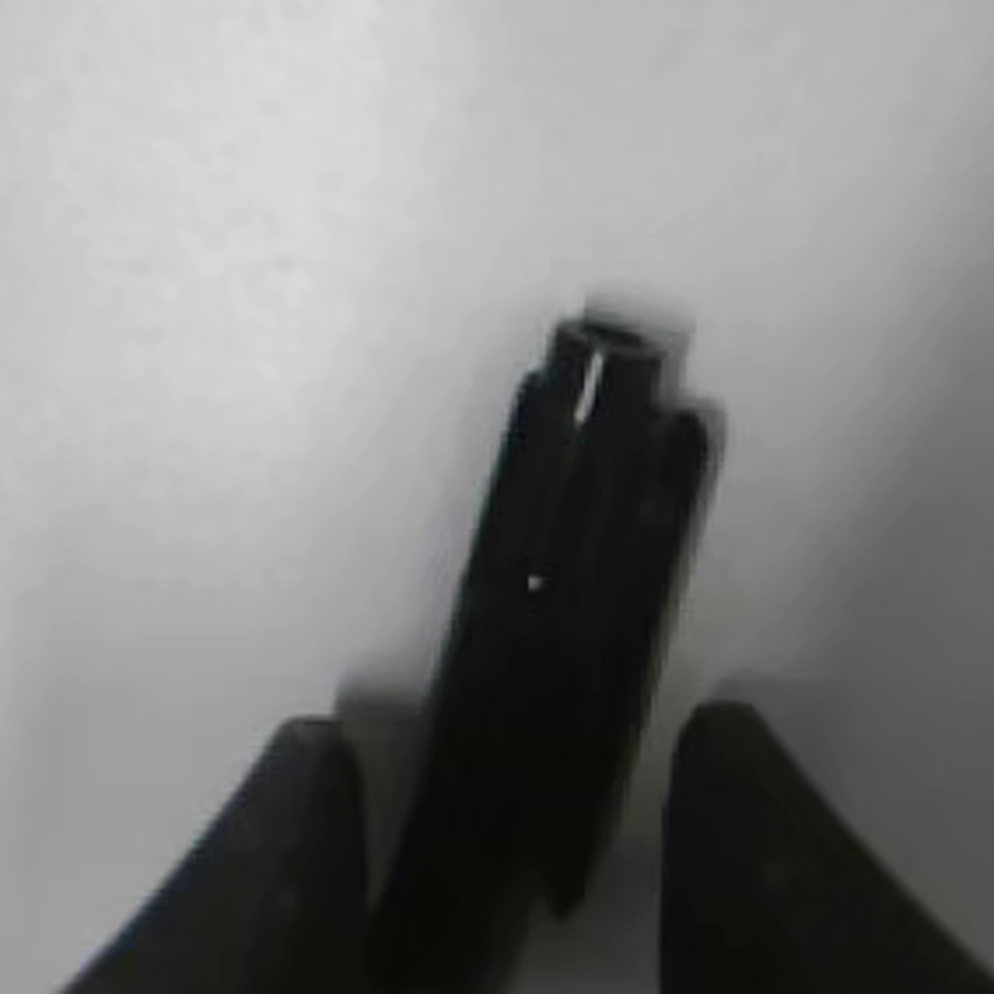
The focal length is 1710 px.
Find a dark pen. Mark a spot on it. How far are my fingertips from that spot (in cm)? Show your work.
Where the fingertips would meet: pixel (519, 853), depth ~ 12.1 cm
Dark pen: pixel (547, 670), depth ~ 10.4 cm
Forward = object depth - fingertip depth = 10.4 - 12.1 = -1.7 cm
Right of the fingertips ~ 0.2 cm
Down from the fingertips ~ -1.5 cm
Total distance = sqrt(forward**2 + right**2 + down**2) = sqrt((-1.7)**2 + 0.2**2 + (-1.5)**2) = 2.3 cm
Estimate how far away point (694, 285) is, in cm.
9.8
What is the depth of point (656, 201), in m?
0.097
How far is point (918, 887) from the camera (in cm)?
11.1
